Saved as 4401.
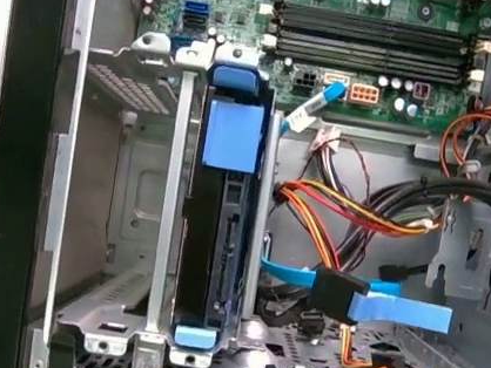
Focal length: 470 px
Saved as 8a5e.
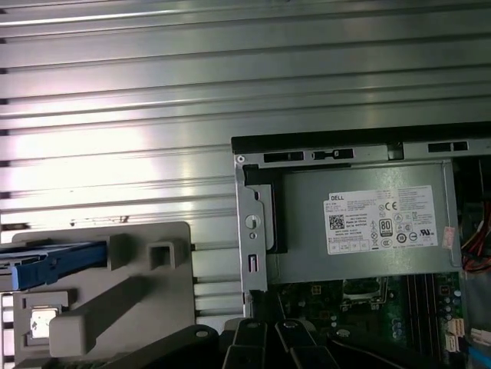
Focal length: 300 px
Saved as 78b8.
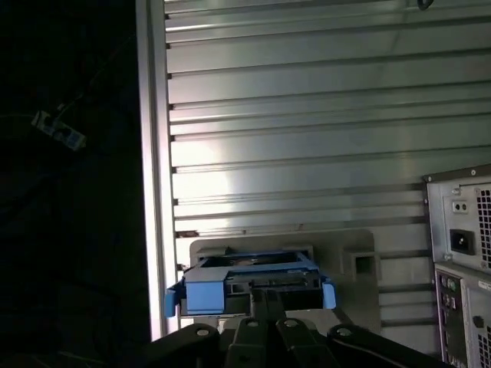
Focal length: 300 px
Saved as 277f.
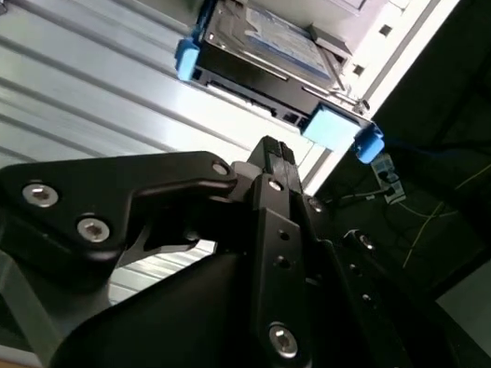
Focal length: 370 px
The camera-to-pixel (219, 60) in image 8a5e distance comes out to 15 in.
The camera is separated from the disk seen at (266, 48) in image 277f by 8 in.
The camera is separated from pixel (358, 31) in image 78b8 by 15 in.
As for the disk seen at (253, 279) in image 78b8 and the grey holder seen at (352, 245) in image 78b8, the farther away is the grey holder.
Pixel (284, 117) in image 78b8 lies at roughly 15 in from the camera.
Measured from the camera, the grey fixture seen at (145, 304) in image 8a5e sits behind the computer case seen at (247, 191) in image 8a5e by 6 in.
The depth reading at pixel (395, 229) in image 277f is 60 in.
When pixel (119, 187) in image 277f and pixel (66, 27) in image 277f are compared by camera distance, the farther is pixel (66, 27) in image 277f.
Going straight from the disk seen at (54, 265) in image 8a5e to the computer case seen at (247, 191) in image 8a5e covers 7 in.
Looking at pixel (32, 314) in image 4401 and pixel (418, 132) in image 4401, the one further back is pixel (418, 132) in image 4401.
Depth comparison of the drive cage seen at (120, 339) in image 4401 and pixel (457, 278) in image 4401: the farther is pixel (457, 278) in image 4401.
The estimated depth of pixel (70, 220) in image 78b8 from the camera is 48 in.
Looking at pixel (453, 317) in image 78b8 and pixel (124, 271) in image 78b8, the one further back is pixel (124, 271) in image 78b8.
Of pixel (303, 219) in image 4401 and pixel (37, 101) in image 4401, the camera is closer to pixel (37, 101) in image 4401.
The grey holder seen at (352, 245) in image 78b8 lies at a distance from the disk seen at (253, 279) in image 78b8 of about 7 in.
